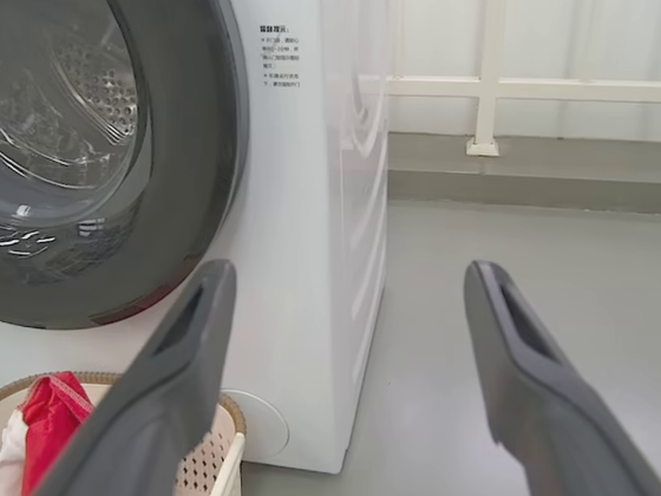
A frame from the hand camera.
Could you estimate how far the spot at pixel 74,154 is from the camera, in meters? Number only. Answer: 0.561
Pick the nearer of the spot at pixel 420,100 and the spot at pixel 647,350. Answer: spot at pixel 647,350
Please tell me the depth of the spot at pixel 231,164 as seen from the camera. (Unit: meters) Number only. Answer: 0.440
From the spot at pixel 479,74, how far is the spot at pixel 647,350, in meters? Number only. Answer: 0.667
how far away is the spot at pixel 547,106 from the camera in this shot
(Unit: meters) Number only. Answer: 1.337
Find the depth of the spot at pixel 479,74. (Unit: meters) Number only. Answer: 1.245
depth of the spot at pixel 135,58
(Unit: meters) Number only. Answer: 0.426
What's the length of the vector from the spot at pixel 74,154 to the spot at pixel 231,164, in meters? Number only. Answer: 0.214
